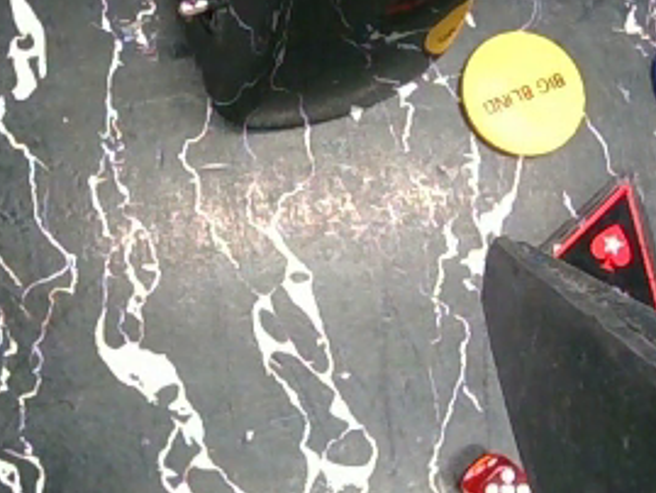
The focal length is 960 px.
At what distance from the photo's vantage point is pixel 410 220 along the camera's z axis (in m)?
0.357

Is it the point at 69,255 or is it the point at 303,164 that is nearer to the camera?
the point at 69,255

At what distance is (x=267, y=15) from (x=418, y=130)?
0.331 ft

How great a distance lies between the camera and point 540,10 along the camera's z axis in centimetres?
37.8

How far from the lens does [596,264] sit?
0.362m

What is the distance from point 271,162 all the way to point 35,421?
122 millimetres

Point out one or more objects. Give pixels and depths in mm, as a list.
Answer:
- yellow button (520, 91): 368 mm
- red-edged black triangle (613, 242): 365 mm

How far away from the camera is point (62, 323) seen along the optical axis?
1.070 ft

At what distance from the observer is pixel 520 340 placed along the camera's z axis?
5.89 inches

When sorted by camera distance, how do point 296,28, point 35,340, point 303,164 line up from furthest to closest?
point 303,164, point 35,340, point 296,28

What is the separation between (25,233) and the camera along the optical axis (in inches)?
12.85

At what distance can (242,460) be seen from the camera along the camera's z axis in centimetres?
33.5

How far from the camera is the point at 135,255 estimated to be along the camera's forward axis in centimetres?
33.4

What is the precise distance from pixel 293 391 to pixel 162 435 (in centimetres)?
4.8

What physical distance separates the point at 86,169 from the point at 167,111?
3.6 centimetres

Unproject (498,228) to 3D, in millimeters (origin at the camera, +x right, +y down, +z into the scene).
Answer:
(62, -7, 364)

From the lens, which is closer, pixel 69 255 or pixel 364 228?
pixel 69 255

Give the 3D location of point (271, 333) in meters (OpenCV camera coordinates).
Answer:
(-0.020, 0.030, 0.342)
